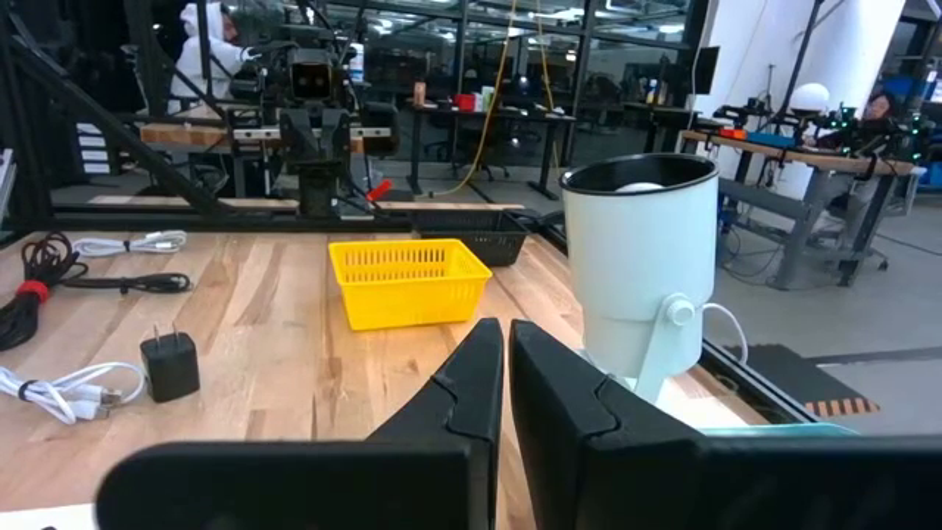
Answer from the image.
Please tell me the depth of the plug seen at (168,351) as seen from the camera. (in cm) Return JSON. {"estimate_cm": 34.4}
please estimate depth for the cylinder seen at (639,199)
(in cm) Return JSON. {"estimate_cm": 29.9}
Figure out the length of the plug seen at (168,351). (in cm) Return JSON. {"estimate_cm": 4.8}
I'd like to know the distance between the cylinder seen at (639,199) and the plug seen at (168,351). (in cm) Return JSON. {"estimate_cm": 34.3}
